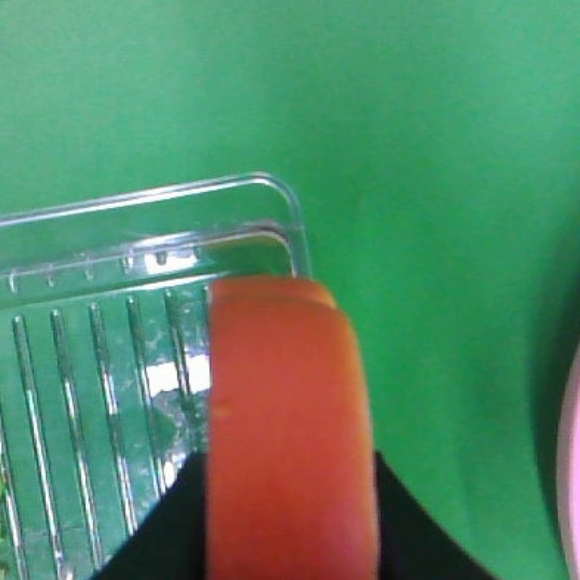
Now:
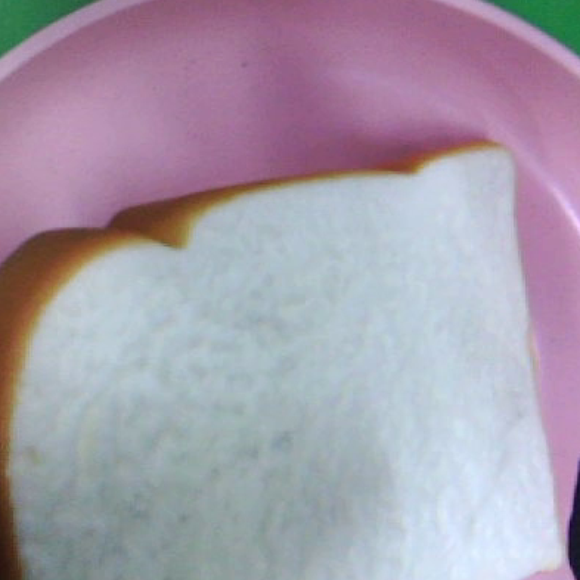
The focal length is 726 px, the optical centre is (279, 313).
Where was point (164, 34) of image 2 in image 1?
out of view
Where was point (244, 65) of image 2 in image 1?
out of view
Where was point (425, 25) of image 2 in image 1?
out of view
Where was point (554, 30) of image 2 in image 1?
out of view
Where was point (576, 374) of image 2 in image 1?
out of view
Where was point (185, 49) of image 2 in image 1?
out of view
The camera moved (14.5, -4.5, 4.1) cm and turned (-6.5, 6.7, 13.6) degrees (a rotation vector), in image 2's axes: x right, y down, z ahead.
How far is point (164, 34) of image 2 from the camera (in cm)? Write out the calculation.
In image 1: out of view, so can't triangulate
Estimated depth ≈ 15.8 cm
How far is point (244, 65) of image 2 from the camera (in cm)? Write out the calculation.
In image 1: out of view, so can't triangulate
Estimated depth ≈ 16.9 cm
